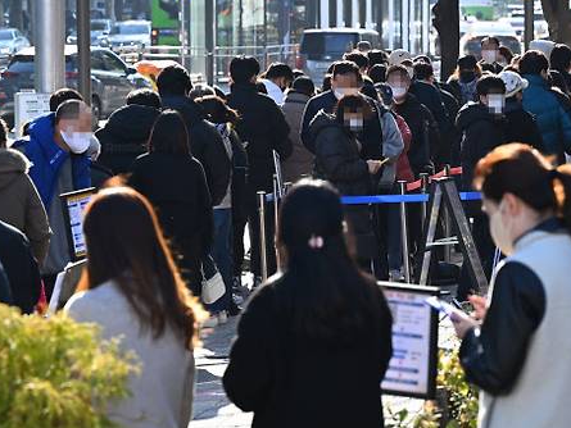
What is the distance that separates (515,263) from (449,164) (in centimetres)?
1201

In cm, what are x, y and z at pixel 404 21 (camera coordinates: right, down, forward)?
(380, -615, 6093)

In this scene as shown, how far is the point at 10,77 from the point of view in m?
35.2

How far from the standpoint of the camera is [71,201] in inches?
406

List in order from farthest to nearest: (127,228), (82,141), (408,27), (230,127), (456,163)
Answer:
(408,27) > (456,163) > (230,127) > (82,141) > (127,228)

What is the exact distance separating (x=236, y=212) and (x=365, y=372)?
28.1 feet

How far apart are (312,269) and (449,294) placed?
860 centimetres

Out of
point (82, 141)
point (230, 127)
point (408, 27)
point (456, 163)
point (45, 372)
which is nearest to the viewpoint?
point (45, 372)

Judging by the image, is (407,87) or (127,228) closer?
(127,228)

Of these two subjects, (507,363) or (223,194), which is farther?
(223,194)

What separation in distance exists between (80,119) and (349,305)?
5.94 m

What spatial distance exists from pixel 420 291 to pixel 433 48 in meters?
70.5

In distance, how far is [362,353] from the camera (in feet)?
17.7

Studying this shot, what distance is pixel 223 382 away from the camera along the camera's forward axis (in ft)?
17.8

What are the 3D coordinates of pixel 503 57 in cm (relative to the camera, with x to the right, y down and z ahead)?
(270, -194, 2367)

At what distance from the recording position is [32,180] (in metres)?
10.9

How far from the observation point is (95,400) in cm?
467

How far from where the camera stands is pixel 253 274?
49.2 feet

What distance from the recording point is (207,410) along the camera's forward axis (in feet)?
32.7

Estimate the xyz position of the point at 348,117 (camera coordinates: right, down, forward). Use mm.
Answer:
(433, -668, 13186)

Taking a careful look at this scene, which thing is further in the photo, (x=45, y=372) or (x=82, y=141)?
(x=82, y=141)

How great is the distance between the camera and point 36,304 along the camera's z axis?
27.4ft

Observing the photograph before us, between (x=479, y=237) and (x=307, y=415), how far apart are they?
8.81m
